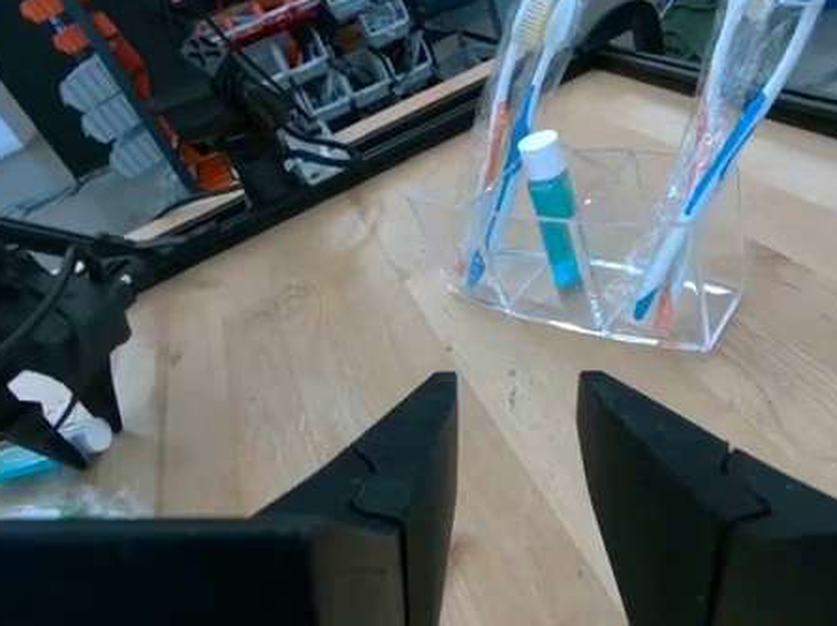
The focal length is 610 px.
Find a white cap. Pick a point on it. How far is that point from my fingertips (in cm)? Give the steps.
Where the fingertips would meet: pixel (518, 394), depth ≈ 10.9 cm
White cap: pixel (540, 149), depth ≈ 32.4 cm
Ahead = object depth - fingertip depth = 32.4 - 10.9 = 21.5 cm
Right of the fingertips ≈ 3.3 cm
Down from the fingertips ≈ -9.4 cm
Total distance = √(ahead² + right² + down²) = √(21.5² + 3.3² + (-9.4)²) = 23.7 cm
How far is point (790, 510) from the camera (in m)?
0.059
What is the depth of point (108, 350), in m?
0.339
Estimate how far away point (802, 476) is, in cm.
24.0
